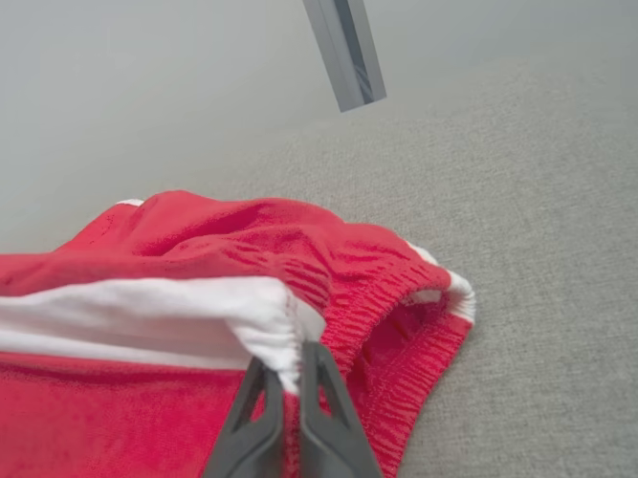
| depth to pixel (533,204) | 21.7 centimeters |
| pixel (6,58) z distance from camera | 67.9 centimeters |
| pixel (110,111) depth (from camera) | 72.0 centimeters |
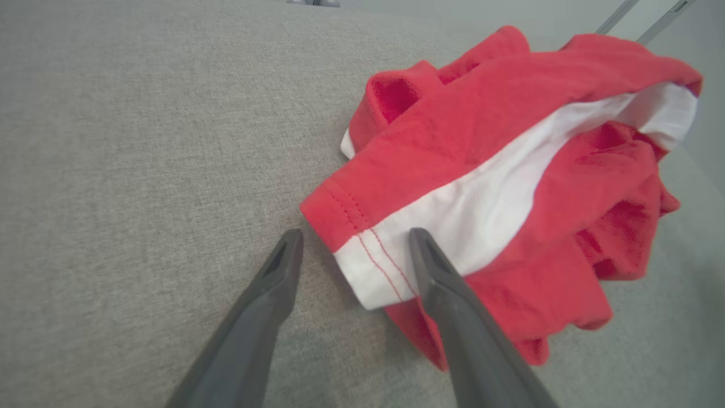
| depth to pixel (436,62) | 26.9 centimeters |
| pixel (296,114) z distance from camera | 16.9 centimeters |
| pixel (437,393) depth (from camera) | 12.2 centimeters |
